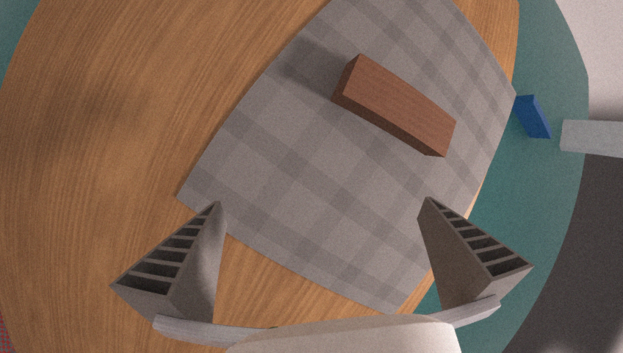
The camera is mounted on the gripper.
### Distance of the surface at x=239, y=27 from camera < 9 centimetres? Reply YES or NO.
NO

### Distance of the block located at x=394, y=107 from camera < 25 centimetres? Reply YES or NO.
YES

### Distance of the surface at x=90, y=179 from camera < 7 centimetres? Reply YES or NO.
NO

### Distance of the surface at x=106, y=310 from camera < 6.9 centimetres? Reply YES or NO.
NO

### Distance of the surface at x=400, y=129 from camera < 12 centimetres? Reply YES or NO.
NO

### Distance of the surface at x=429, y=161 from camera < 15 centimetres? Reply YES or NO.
NO

